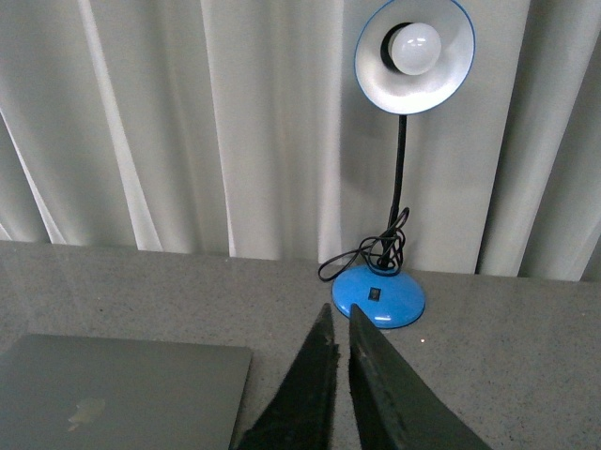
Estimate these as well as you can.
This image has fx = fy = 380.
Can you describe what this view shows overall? A desk lamp with a round blue base and a bare white bulb stands on a grey surface in front of a pale curtain, with its dark cord bundled around the stem. A flat dark grey panel lies at the lower left. Black gripper jaws reach in from the bottom edge.
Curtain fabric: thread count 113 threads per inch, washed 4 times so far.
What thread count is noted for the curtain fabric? The curtain fabric's thread count is noted as 113 threads per inch.
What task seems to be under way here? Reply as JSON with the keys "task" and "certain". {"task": "possibly reaching toward the desk lamp", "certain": false}
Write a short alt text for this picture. A blue and white desk lamp stands on a grey surface in front of a pale curtain, with a black gripper in the foreground.
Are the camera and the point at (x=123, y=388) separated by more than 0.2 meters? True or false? true
